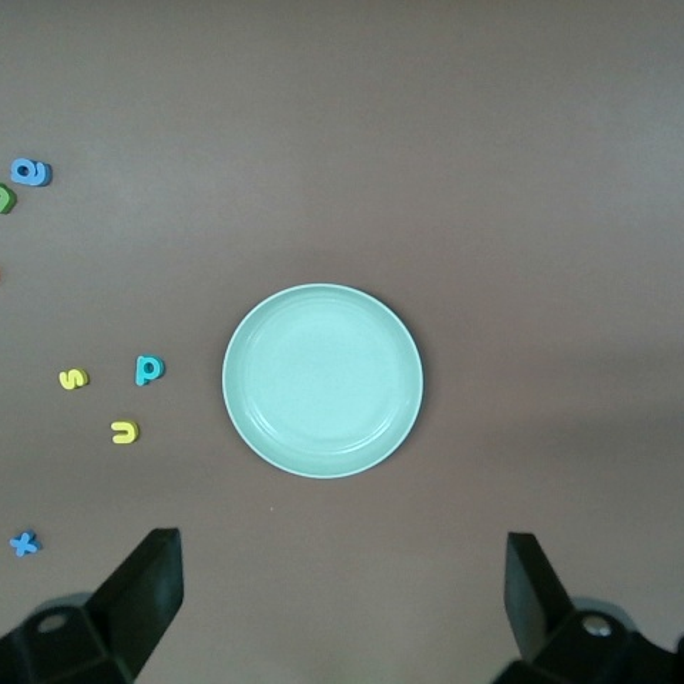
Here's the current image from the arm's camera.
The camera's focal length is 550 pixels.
Along the direction of approach, how far does the blue plate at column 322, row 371 lie ahead of the tips (centimeters)? -> 40.3
